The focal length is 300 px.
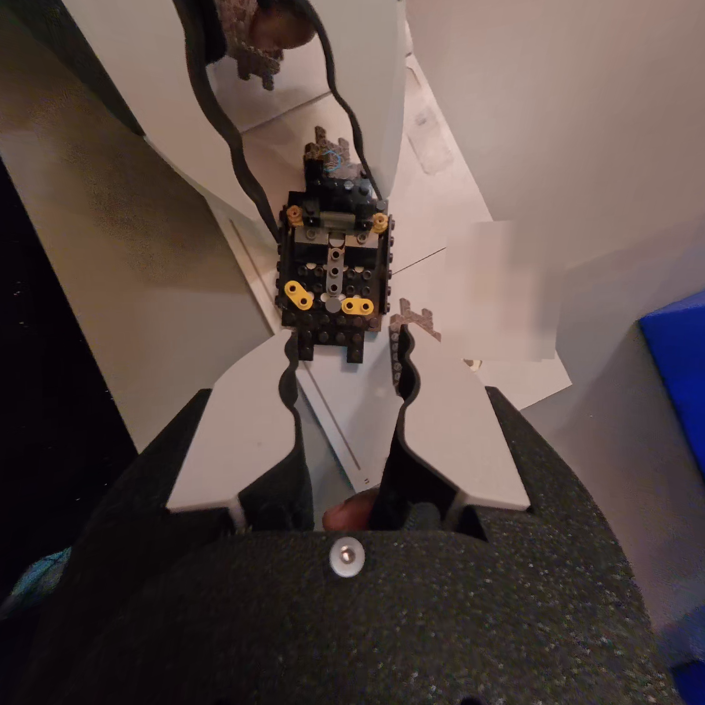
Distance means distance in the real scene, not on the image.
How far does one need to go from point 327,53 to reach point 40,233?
0.162 meters

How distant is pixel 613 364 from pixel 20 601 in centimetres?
56.3

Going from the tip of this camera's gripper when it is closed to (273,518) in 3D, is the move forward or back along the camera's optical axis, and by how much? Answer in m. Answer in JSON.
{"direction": "back", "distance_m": 0.085}

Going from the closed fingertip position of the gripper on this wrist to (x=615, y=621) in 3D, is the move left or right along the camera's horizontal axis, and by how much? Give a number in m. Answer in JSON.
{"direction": "right", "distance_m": 0.042}

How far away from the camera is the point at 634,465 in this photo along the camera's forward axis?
164 millimetres

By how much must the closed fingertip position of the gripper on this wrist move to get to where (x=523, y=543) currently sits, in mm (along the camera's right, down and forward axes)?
(33, 45, -89)

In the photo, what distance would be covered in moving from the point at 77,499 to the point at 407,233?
282mm

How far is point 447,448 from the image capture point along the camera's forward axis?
0.238 ft

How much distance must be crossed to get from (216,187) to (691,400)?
0.797 feet

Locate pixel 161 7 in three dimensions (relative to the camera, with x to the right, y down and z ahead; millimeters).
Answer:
(-49, -89, 76)

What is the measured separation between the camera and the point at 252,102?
147 millimetres

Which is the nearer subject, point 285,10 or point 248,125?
point 285,10

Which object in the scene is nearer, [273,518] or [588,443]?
[273,518]

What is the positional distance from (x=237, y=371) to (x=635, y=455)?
0.212 m

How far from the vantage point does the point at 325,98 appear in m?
0.149

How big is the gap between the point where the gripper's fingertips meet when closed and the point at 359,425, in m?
0.049

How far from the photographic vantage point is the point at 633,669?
4.1cm

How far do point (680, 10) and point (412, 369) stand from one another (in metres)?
0.253

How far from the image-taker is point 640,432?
0.539 feet

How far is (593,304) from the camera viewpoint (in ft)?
0.530

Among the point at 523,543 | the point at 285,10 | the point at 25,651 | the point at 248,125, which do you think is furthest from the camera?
the point at 25,651

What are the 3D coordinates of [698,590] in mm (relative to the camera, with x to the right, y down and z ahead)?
(196, 135, 168)

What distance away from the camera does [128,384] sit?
15.2 centimetres

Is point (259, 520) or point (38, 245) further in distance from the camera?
point (38, 245)

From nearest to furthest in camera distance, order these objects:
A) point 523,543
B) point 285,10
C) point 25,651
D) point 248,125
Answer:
1. point 523,543
2. point 285,10
3. point 248,125
4. point 25,651

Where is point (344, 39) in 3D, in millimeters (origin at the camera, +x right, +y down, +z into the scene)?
(-2, -89, 84)

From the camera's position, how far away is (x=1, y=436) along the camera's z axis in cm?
15.4
